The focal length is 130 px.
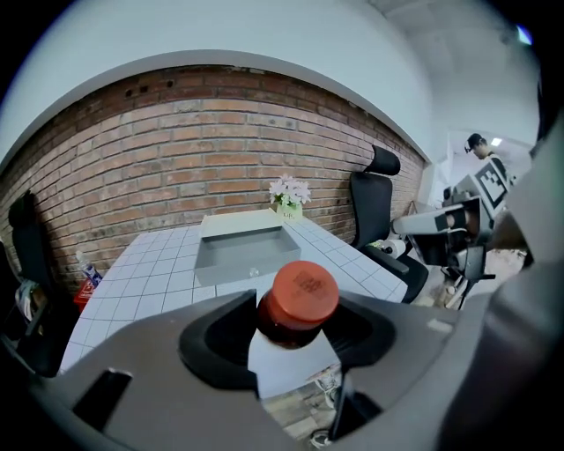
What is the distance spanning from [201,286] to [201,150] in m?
0.508

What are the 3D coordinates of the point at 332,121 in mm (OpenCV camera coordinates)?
(281, -599, 622)

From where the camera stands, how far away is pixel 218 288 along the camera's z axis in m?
0.256

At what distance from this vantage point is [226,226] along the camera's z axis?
1.216ft

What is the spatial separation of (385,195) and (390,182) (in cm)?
15.2

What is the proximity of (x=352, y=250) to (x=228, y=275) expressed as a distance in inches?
14.50

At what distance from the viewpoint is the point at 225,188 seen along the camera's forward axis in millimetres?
552

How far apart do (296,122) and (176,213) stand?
703 mm

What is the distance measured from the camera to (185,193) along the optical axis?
1.595ft

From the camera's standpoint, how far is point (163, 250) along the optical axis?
0.357 metres

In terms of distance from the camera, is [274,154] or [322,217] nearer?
[274,154]

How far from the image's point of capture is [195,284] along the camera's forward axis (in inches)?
10.16

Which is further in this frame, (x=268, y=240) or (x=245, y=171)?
(x=245, y=171)

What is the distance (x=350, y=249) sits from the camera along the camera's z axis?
0.408 metres

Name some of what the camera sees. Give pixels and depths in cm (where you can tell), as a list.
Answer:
- grey box (236, 265): 26.0 cm
- small bottle (280, 330)

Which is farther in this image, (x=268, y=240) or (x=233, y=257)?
(x=268, y=240)

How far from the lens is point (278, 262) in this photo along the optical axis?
0.301 metres

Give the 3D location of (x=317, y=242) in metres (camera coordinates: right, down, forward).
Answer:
(0.118, 0.059, 0.449)
